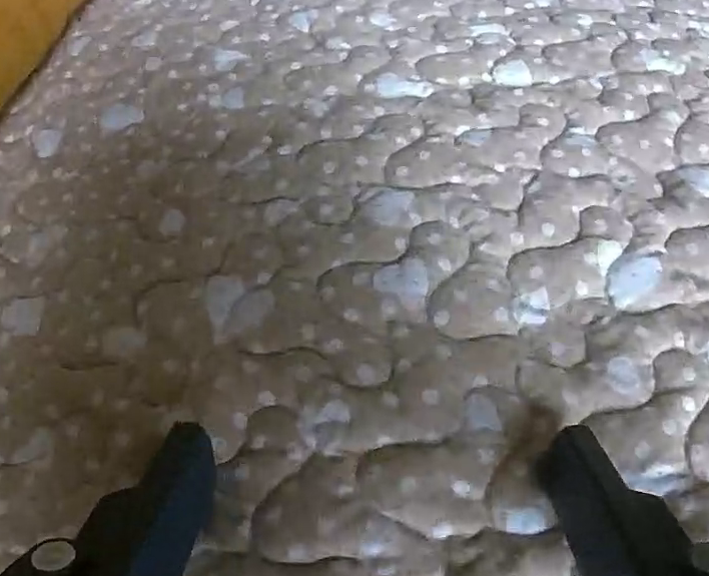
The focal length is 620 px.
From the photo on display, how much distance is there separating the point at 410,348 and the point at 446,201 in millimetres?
44

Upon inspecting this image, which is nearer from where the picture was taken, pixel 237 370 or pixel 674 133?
pixel 237 370

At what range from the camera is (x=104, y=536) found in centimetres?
7.9

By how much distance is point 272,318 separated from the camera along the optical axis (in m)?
0.139

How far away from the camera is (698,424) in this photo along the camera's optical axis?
0.115m

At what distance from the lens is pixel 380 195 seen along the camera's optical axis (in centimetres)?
16.0

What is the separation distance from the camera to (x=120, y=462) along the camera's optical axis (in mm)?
119

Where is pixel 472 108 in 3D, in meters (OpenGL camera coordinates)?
(0.036, 0.055, -0.180)

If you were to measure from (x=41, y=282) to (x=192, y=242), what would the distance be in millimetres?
43

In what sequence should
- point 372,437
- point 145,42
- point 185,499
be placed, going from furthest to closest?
point 145,42
point 372,437
point 185,499

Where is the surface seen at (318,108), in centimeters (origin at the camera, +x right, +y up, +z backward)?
(-1.1, 5.5, -18.4)

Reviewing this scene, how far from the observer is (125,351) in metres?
0.135

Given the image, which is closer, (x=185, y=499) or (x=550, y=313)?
(x=185, y=499)

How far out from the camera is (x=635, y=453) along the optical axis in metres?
0.113

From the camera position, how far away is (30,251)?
154 mm

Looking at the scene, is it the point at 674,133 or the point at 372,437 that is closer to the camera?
the point at 372,437

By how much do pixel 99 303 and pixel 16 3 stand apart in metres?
0.136

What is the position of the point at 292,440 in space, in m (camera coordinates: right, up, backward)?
(-0.012, -0.031, -0.121)

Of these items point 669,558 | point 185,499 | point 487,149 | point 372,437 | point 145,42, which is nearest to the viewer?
point 669,558

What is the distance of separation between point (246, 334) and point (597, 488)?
3.19 inches

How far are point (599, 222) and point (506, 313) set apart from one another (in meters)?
0.039

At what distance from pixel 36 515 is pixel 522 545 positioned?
98mm

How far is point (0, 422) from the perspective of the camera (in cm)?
12.4
